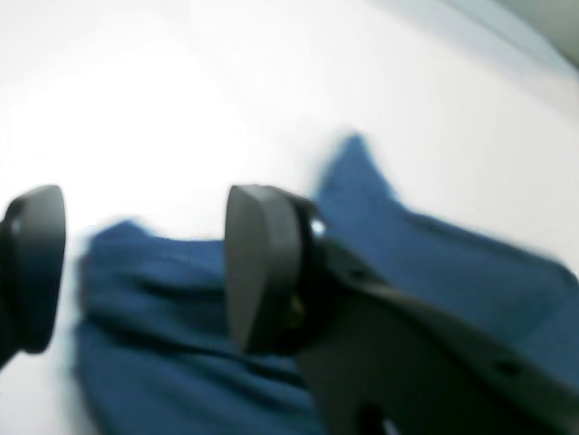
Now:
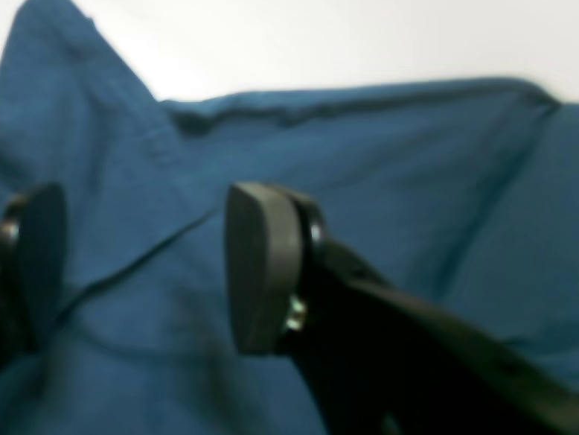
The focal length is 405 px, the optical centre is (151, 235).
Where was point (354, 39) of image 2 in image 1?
[342, 103]
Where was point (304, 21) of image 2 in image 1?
[313, 85]
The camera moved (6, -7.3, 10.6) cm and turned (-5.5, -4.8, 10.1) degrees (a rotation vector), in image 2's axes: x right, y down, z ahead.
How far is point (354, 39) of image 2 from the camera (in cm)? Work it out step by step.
Match in image 1: (342, 103)
Lens distortion: small
Without the rotation = (342, 103) rotated by (5.5, 4.8, -10.1) degrees = (362, 14)
Shift in y = 14 - 39 = -25 px
Pixels from centre = 14 - 235 = -221 px
Depth = (focal length * move down - pixels from centre * move ahead) / shift = (405 * (-7.3) - (-221) * 10.6) / (-25) = (-2956.5 - (-2342.6)) / (-25) = -613.9 / (-25) = 24.6 cm
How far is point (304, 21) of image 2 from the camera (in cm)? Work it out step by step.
Match in image 1: (313, 85)
Lens distortion: small
Without the rotation = (313, 85) rotated by (5.5, 4.8, -10.1) degrees = (327, 1)
Shift in x = 327 - 304 = 23 px
Pixels from centre = 327 - 151 = 176 px
Depth = (focal length * move right - pixels from centre * move ahead) / shift = (405 * 6 - 176 * 10.6) / 23 = (2430 - 1865.6) / 23 = 564.4 / 23 = 24.5 cm
